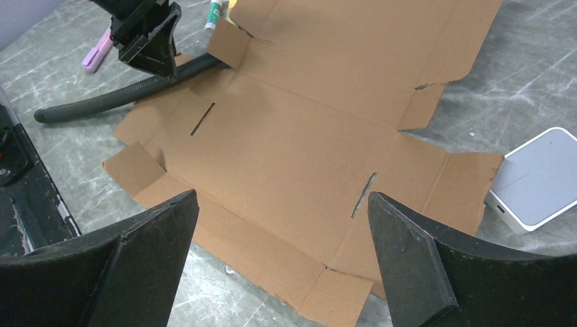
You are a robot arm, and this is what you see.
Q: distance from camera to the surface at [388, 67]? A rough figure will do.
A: Roughly 15 inches.
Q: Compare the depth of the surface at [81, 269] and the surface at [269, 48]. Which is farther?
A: The surface at [269, 48].
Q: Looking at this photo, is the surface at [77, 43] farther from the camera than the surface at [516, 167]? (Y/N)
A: Y.
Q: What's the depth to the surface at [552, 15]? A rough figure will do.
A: Roughly 15 inches.
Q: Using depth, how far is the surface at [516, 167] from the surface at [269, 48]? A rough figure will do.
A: Roughly 14 inches.
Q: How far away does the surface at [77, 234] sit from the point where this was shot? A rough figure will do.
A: Roughly 16 inches.
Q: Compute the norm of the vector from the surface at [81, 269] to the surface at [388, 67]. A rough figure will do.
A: Roughly 16 inches.
